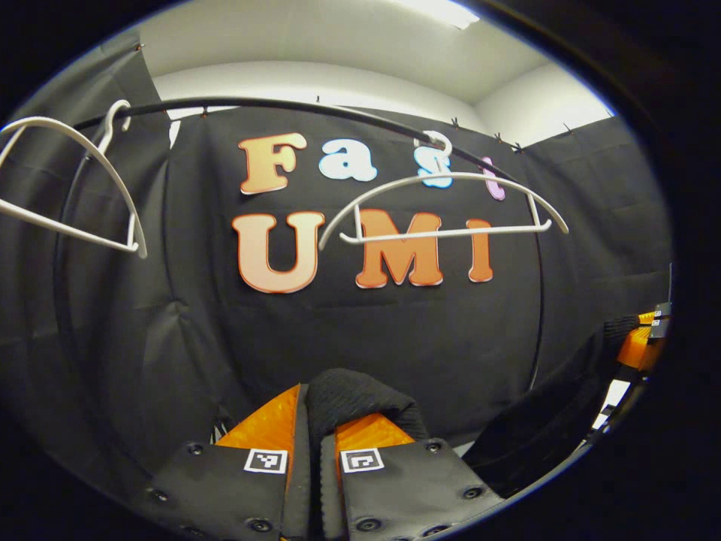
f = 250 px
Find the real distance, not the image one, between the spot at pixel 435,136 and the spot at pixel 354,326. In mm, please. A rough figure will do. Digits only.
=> 685
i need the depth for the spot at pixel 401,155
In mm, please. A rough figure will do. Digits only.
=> 969
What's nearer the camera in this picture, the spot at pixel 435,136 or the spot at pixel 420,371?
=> spot at pixel 435,136
